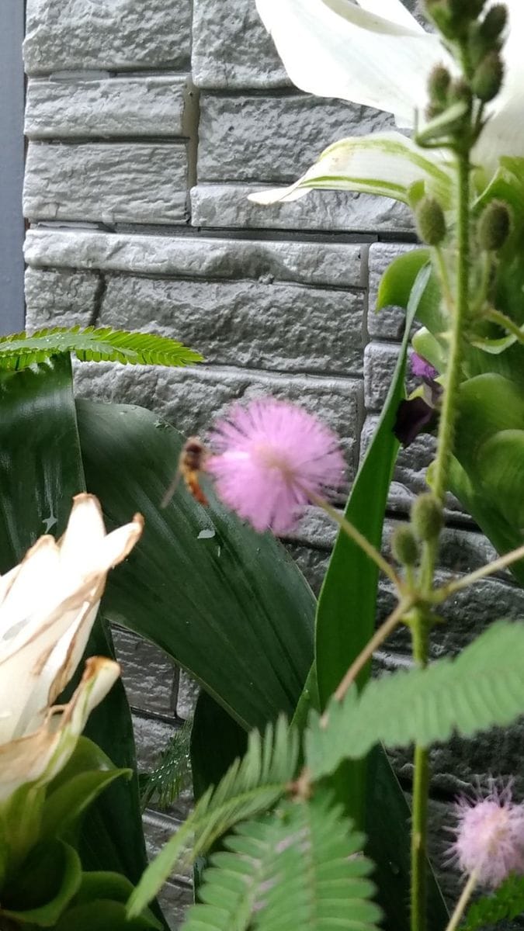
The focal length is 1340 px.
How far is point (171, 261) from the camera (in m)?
0.87
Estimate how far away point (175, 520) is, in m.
0.62
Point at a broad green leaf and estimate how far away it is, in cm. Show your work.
Pixel: (361, 571)
Edge pixels: (357, 824), (425, 269)
Span in pixels = √((425 - 357)² + (824 - 269)²) = 559 px
Actual span ≈ 19.3 cm
Distance from the camera = focal length × actual span / span in pixels = 1340 × 19.3 / 559 = 46.3 cm
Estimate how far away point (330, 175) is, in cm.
47.0
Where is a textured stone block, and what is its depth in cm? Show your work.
Pixel: (198, 257)
Edge pixels: (27, 248), (360, 265)
Span in pixels = √((360 - 27)² + (265 - 248)²) = 333 px
Actual span ≈ 21.2 cm
Distance from the camera = focal length × actual span / span in pixels = 1340 × 21.2 / 333 = 85.3 cm
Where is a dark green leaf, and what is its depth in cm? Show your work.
Pixel: (198, 572)
Edge pixels: (83, 401), (290, 711)
Span in pixels = √((290 - 83)² + (711 - 401)²) = 373 px
Actual span ≈ 16.5 cm
Distance from the camera = focal length × actual span / span in pixels = 1340 × 16.5 / 373 = 59.3 cm
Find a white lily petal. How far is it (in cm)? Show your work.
Pixel: (369, 169)
Edge pixels: (250, 195), (445, 162)
Span in pixels = √((445 - 250)² + (195 - 162)²) = 198 px
Actual span ≈ 6.8 cm
Distance from the camera = focal length × actual span / span in pixels = 1340 × 6.8 / 198 = 46.0 cm
